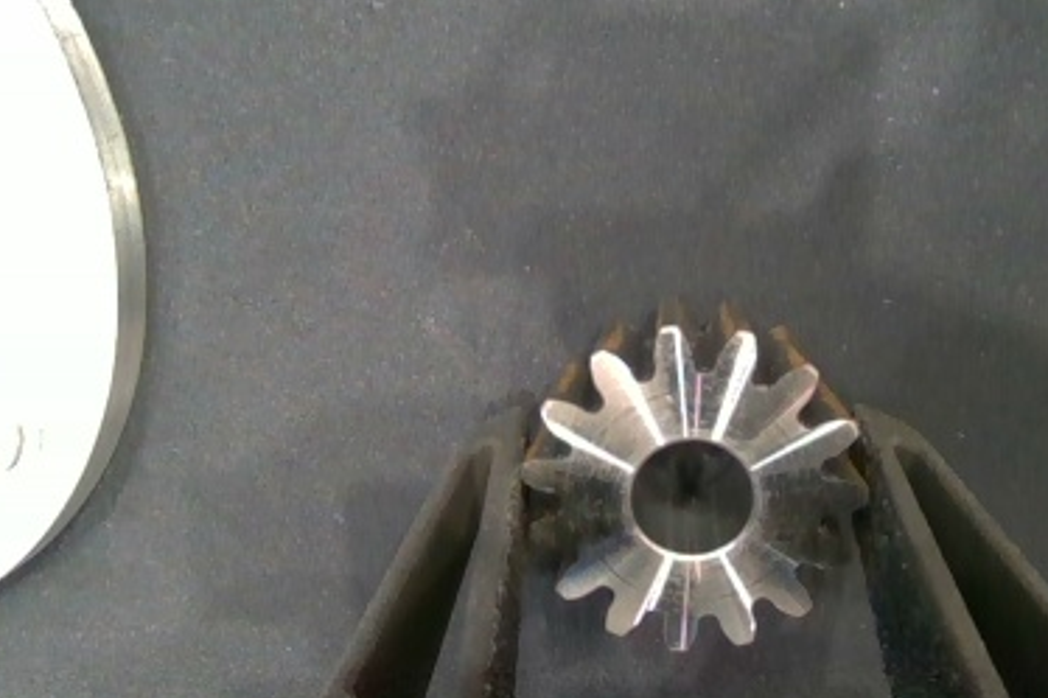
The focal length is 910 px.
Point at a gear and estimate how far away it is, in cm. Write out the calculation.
Location: (690, 463)
Edge pixels: (682, 649), (694, 360)
Size in the image = sqrt((694 - 682)^2 + (649 - 360)^2) = 289 px
Actual size ≈ 3.6 cm
Depth = focal length * actual size / size in the image = 910 * 3.6 / 289 = 11.3 cm
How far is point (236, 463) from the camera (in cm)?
14.0
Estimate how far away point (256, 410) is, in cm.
13.7
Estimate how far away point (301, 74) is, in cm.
12.0
